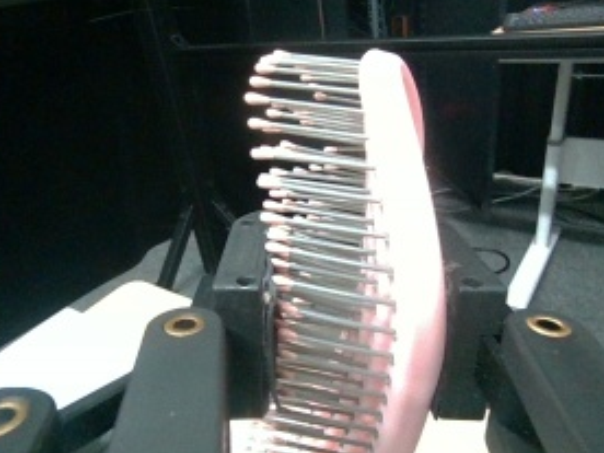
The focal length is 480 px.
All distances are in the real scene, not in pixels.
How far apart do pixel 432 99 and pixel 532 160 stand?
43.1cm

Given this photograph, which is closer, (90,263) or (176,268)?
(90,263)

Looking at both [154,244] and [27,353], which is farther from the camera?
[154,244]

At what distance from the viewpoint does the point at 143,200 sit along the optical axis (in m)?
1.471

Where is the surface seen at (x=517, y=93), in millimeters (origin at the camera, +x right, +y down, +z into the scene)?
(747, -463, 1661)

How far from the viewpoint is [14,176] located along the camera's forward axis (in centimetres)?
112.3

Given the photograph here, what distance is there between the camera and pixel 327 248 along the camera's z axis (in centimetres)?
9.0

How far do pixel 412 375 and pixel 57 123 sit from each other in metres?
1.310

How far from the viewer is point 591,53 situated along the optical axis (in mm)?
807

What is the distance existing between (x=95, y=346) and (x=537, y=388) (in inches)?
20.89

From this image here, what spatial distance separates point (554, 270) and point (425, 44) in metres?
0.911

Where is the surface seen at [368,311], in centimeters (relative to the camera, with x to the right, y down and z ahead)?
(1.1, 1.5, 8.3)

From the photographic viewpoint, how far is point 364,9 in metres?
1.623

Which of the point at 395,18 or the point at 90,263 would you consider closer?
the point at 90,263

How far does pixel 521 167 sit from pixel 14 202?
1662 mm

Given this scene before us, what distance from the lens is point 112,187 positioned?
1.369 meters

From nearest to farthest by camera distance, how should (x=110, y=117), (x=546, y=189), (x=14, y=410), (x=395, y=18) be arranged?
(x=14, y=410)
(x=110, y=117)
(x=546, y=189)
(x=395, y=18)

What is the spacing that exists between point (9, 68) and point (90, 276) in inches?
23.33

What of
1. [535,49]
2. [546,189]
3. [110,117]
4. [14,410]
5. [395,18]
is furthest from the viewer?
[395,18]

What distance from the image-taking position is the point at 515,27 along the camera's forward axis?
44.45 inches

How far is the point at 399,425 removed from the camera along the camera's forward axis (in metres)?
0.079

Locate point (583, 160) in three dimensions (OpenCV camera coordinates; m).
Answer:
(0.820, -0.192, 1.402)

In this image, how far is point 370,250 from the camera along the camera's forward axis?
0.086m
